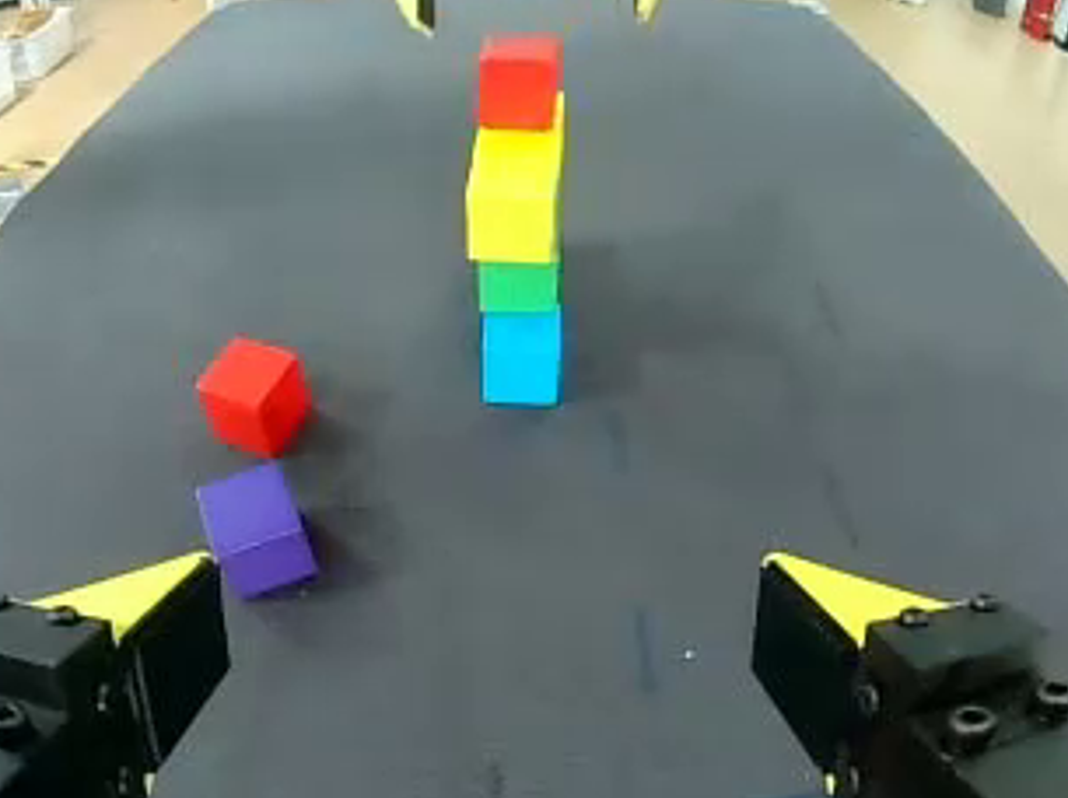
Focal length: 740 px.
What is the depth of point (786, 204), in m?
0.416
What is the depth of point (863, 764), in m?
0.064
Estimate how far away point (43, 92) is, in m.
2.560
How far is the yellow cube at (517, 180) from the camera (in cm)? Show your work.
Actual span ≈ 3.0 cm
Edge pixels: (470, 180), (558, 180)
Span in pixels = 558 - 470 = 88 px
Depth = focal length · actual span / span in pixels = 740 · 3.0 / 88 = 25.2 cm
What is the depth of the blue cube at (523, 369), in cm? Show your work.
Actual span ≈ 3.7 cm
Edge pixels: (523, 313), (523, 404)
Span in pixels = 404 - 313 = 91 px
Depth = focal length · actual span / span in pixels = 740 · 3.7 / 91 = 30.1 cm
